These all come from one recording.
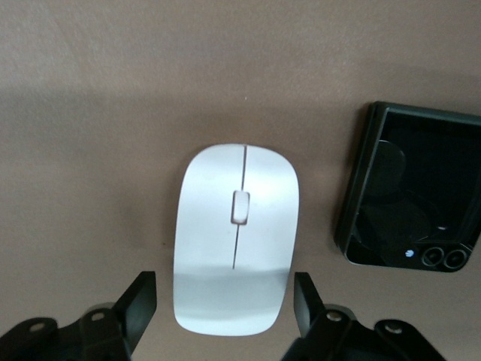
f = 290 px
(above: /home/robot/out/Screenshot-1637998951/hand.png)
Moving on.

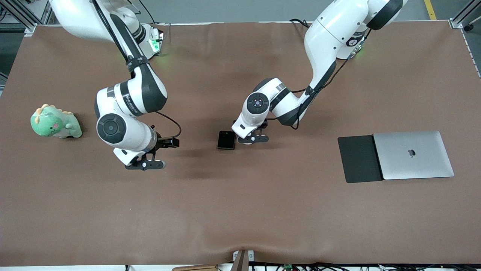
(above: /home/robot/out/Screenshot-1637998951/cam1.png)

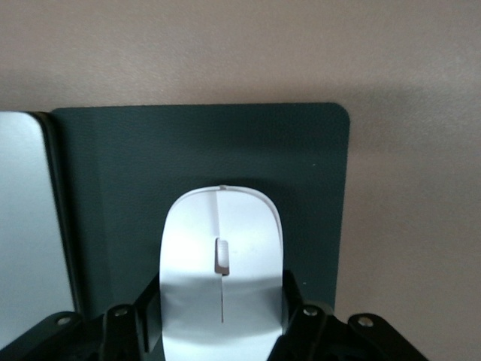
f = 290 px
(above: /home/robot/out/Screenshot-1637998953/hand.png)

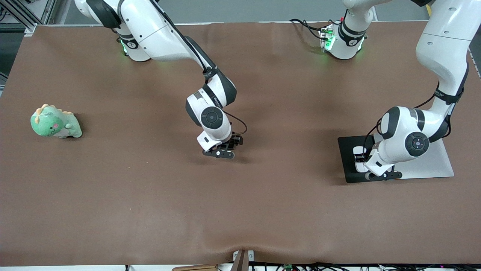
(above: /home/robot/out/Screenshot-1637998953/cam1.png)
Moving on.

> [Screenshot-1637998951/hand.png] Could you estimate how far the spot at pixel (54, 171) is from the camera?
About 0.142 metres.
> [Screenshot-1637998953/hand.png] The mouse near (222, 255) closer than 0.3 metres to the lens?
yes
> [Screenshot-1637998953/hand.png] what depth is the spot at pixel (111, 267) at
0.175 metres.
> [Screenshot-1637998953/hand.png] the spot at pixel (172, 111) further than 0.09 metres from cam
yes
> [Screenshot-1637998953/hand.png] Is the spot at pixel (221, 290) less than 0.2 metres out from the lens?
yes
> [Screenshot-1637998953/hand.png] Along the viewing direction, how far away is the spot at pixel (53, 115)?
The depth is 0.152 metres.
